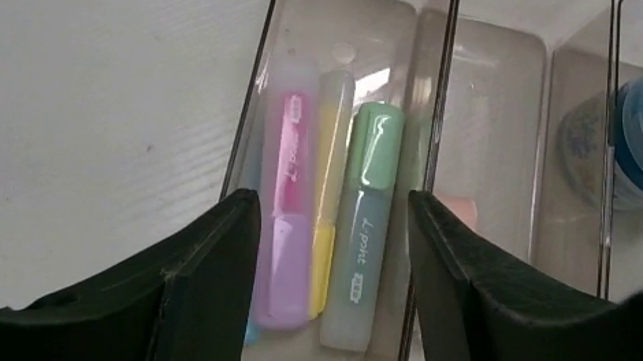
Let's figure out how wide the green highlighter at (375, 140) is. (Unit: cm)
I'd put it at 2.3 centimetres.
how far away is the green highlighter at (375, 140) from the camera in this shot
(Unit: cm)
About 25.3 centimetres.
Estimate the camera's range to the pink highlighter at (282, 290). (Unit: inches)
Maybe 8.7 inches.
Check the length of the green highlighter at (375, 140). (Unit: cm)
About 11.4 centimetres, I think.
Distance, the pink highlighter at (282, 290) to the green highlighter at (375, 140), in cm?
Approximately 8.0 centimetres.
